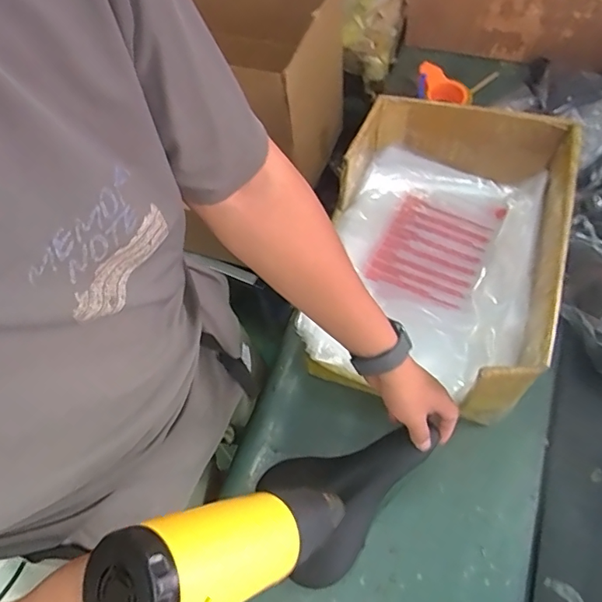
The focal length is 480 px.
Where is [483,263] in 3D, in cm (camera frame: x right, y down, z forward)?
(29.9, -6.2, 78.7)

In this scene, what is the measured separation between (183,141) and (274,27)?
81.7 cm

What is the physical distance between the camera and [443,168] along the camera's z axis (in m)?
0.834

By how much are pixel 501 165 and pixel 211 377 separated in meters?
0.582

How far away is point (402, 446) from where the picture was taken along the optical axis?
60.1cm

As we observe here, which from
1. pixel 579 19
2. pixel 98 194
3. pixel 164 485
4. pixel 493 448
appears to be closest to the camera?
pixel 98 194

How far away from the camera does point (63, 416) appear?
30.5 centimetres

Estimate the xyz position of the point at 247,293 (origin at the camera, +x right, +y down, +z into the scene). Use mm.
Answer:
(-143, -20, 1285)

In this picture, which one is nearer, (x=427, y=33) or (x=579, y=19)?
(x=579, y=19)

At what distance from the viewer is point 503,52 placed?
1081 millimetres

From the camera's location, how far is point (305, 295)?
47.7 centimetres

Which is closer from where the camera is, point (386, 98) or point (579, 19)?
point (386, 98)

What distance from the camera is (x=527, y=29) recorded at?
1031mm

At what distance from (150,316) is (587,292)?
2.351 feet

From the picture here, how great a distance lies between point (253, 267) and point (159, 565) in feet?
0.878

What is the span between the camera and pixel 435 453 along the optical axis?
0.706 metres

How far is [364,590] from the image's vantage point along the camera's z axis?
0.639 m

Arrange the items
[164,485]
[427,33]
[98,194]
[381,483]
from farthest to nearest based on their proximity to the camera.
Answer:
[427,33] > [381,483] > [164,485] > [98,194]

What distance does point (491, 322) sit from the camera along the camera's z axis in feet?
2.404

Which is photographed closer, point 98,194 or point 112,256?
point 98,194

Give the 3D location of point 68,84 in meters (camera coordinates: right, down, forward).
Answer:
(-0.111, -0.104, 0.229)

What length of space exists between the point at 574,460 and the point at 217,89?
681mm

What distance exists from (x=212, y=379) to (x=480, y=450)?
0.413 metres
